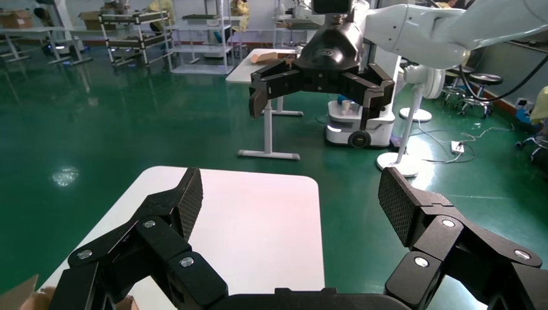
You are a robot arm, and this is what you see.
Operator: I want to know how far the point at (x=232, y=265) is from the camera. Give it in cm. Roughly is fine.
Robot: It's about 62 cm away.
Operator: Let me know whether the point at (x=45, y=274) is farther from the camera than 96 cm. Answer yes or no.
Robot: yes
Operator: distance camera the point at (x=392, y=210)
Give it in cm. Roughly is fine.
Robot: The point at (x=392, y=210) sits about 14 cm away.
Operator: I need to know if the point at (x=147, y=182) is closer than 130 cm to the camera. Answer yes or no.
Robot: yes
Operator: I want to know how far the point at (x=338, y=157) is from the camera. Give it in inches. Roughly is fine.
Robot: Maybe 97 in.
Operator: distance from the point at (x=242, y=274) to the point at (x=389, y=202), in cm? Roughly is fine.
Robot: They're about 52 cm apart.
